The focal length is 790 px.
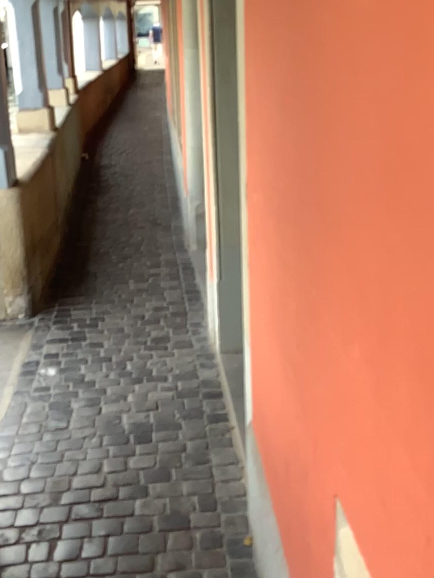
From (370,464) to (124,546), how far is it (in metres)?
1.59

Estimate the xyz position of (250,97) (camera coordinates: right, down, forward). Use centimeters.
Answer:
(9, -48, 196)

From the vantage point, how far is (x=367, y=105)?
958 mm

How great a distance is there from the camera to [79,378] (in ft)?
12.1

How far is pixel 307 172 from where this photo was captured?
4.32 ft

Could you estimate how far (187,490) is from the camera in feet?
9.10

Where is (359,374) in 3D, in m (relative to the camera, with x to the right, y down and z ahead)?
(0.19, 0.12, 1.08)

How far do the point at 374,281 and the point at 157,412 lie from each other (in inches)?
96.8

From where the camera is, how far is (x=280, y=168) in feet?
5.29

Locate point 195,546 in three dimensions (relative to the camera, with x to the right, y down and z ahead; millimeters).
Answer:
(-69, 797, 2470)

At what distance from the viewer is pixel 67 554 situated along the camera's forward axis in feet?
8.02

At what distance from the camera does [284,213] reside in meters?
1.58

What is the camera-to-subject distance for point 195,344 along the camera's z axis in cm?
402

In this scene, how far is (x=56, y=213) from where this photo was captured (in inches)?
194
